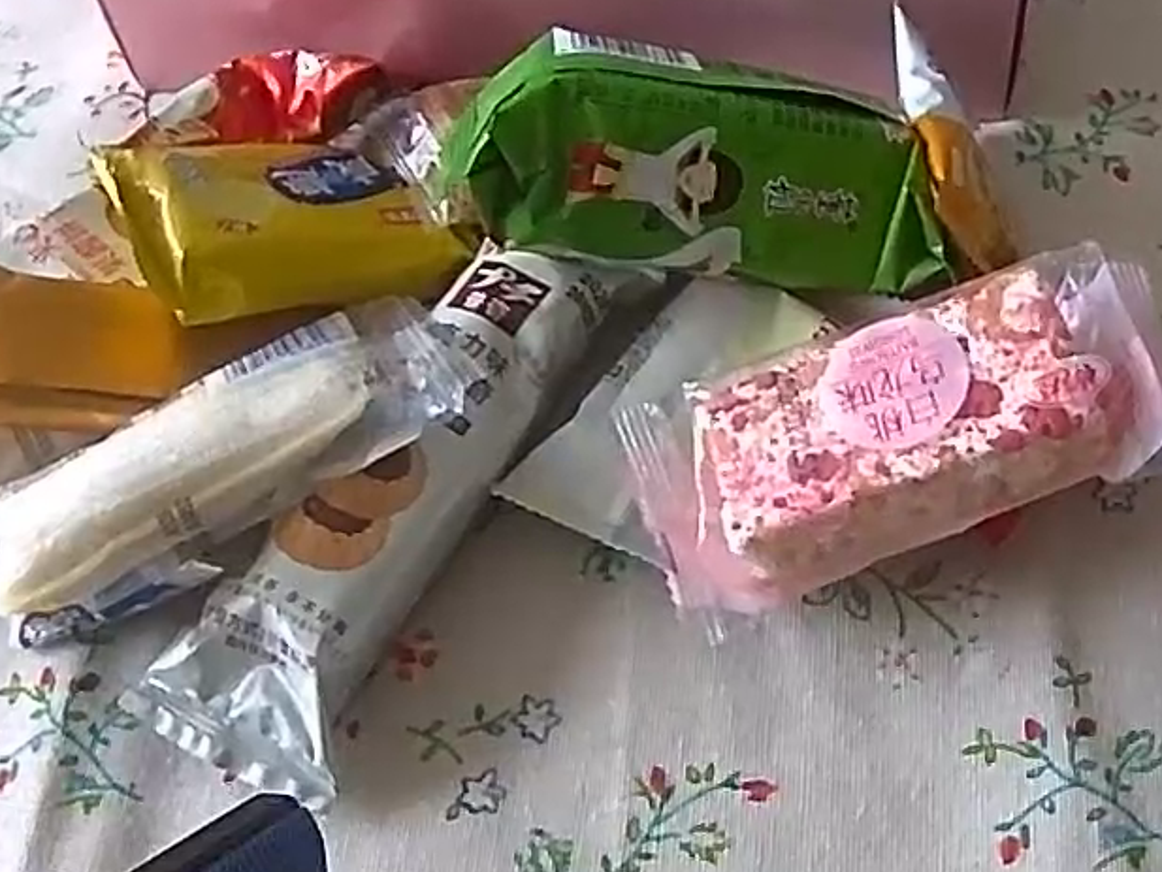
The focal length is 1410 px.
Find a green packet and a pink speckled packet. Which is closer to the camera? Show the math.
Green packet: at (599, 147), depth ≈ 26.8 cm
Pink speckled packet: at (872, 445), depth ≈ 24.2 cm
Compare the depths: 24.2 < 26.8
Answer: pink speckled packet
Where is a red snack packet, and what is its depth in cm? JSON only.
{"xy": [287, 96], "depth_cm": 32.2}
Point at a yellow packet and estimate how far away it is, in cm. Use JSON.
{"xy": [234, 232], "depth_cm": 27.7}
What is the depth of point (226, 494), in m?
0.25
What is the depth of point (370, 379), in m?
0.26
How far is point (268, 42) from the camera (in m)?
0.35
